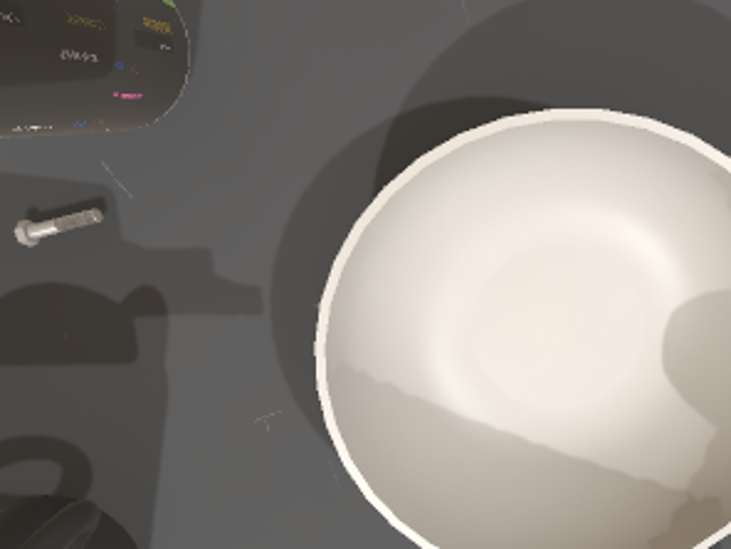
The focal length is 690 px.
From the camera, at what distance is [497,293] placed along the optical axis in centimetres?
24.0

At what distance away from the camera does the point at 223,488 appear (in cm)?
28.3

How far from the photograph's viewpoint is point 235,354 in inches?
10.58

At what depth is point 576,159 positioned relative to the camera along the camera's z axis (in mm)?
210

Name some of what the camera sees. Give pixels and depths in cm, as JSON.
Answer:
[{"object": "bowl", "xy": [569, 347], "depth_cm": 24.0}]

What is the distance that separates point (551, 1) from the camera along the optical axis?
8.61 inches

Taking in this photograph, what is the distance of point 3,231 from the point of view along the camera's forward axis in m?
0.27

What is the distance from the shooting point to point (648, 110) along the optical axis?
0.22 meters
